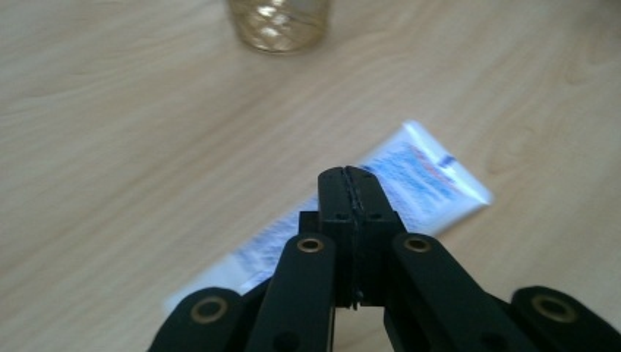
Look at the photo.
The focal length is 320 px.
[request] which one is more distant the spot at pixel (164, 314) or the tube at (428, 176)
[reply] tube at (428, 176)
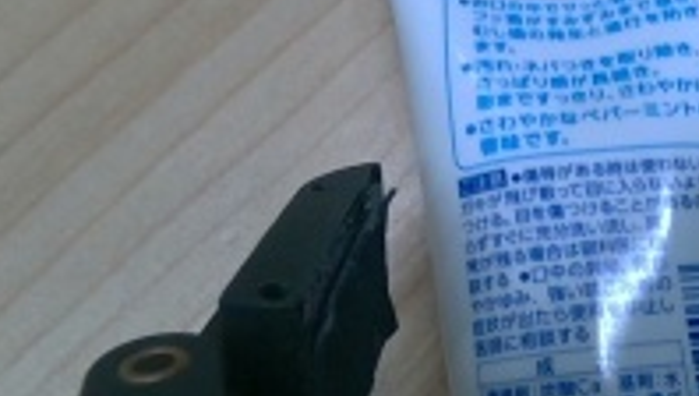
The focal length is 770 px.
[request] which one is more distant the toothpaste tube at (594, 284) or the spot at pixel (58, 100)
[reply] spot at pixel (58, 100)
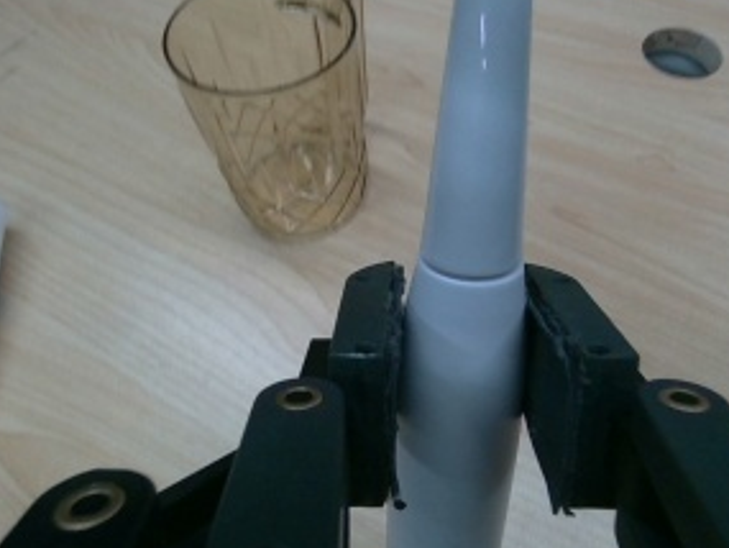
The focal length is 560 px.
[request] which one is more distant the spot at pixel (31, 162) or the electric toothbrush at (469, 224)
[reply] spot at pixel (31, 162)
